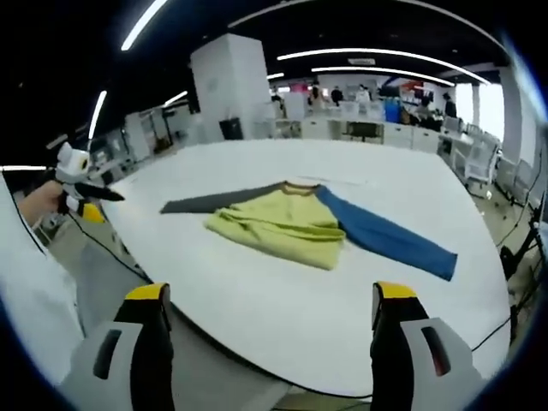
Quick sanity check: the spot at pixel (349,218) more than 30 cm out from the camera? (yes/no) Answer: yes
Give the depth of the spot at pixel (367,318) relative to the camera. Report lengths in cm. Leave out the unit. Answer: 21.1
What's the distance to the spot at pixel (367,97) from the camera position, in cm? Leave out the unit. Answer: 440.2
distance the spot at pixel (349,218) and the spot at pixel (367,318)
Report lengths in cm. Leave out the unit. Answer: 25.3
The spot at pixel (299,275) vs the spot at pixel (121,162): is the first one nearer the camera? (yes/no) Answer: yes
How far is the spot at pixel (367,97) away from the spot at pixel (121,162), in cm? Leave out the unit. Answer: 801.5
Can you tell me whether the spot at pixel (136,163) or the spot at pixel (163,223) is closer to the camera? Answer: spot at pixel (163,223)
